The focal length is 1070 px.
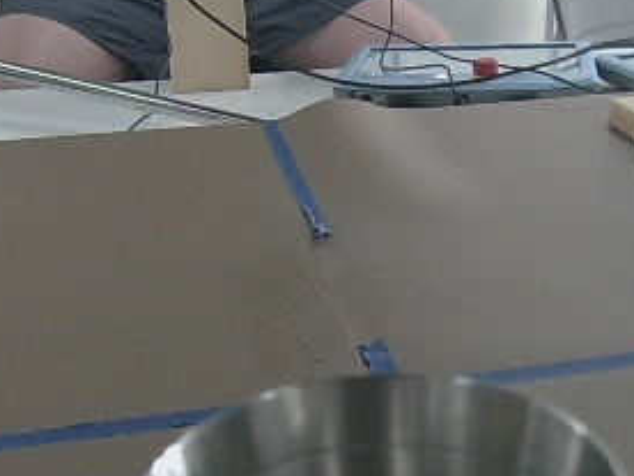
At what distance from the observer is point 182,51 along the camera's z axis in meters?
1.303

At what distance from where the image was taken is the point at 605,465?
0.140 metres

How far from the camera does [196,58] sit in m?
1.307

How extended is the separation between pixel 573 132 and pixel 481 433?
540 millimetres

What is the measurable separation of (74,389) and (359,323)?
0.110 metres

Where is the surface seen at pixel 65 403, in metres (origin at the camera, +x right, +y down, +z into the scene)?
(-0.086, 0.057, 0.371)

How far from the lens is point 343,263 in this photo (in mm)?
481

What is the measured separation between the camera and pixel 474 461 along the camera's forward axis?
0.156 meters

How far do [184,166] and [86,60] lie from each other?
35.60 inches

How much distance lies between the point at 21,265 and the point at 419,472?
14.71 inches

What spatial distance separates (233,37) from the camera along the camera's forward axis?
1.306 m

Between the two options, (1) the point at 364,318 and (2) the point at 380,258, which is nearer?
(1) the point at 364,318

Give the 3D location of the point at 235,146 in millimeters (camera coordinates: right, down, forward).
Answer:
(-50, -57, 676)

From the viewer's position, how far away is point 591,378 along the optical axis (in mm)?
364

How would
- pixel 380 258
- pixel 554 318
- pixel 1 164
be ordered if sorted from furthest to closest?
1. pixel 1 164
2. pixel 380 258
3. pixel 554 318

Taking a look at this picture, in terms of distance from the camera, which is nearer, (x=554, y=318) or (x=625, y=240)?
(x=554, y=318)

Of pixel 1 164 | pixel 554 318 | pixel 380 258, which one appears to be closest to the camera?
pixel 554 318

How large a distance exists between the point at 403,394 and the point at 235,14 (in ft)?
3.880

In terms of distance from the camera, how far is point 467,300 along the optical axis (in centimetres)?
43.4

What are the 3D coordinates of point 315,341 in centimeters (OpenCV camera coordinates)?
(0.0, 3.9, 40.6)

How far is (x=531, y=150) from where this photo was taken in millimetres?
634

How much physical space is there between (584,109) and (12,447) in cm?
49.5
